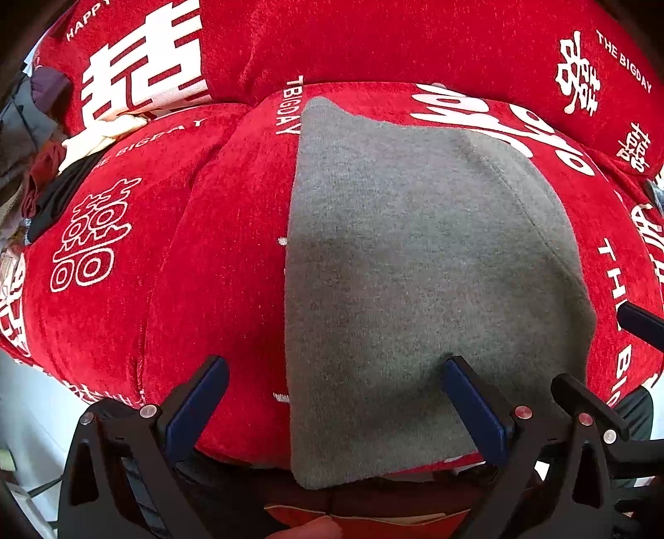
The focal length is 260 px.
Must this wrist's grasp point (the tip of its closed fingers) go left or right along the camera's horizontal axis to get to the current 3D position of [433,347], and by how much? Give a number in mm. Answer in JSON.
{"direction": "right", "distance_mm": 46}

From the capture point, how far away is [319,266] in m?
0.127

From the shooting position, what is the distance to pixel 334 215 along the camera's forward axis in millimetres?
134

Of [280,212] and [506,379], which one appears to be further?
[280,212]

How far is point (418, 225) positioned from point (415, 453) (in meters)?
0.120

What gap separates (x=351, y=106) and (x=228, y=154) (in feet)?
0.569

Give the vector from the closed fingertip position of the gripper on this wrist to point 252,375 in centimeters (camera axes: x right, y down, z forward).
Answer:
(-5.5, 2.9, 3.1)

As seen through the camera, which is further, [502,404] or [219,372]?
[219,372]

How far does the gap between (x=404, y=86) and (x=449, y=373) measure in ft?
1.436

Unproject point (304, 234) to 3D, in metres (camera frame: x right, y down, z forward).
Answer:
(-0.016, -0.025, 0.134)

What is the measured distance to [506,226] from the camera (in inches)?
5.12

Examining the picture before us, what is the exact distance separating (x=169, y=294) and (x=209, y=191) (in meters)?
0.116

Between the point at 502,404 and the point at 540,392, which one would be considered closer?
the point at 502,404

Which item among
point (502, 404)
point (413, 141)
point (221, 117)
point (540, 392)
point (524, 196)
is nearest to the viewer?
point (502, 404)

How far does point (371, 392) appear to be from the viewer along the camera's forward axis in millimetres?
107

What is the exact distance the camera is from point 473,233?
0.130 metres

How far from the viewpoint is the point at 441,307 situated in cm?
11.6

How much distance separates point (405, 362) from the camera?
4.26 inches

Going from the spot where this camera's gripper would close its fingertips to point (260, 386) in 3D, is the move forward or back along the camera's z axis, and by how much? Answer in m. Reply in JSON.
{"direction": "forward", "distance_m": 0.029}

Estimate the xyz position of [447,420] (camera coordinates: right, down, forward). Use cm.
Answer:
(5.4, 6.6, 10.1)

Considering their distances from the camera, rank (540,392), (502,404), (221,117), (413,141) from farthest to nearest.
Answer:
(221,117)
(413,141)
(540,392)
(502,404)

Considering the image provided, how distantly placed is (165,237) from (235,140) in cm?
16.1

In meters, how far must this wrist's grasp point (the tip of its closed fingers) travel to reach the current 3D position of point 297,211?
0.078

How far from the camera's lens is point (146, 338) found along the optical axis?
7.32 inches

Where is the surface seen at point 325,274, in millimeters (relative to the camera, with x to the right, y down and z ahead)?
(-4, -4, 125)

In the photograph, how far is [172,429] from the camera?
56mm

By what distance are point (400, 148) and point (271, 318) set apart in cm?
15.2
